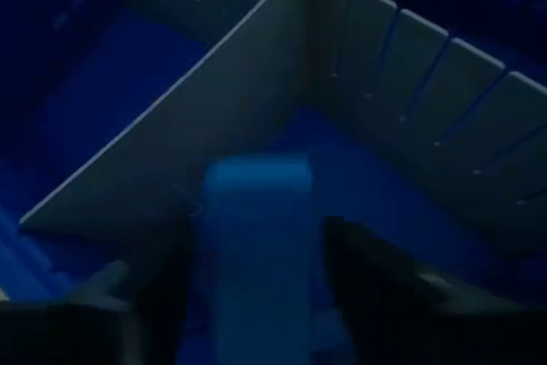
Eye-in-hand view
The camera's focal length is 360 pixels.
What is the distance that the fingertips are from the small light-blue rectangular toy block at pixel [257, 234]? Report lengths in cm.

About 0.6 centimeters

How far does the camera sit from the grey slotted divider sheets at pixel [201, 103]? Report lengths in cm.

About 23.4 centimeters

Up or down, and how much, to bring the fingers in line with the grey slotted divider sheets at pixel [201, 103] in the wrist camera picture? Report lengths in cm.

Up by 1.4 centimeters

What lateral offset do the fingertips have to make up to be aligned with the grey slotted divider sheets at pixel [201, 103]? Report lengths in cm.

Left by 2.6 centimeters

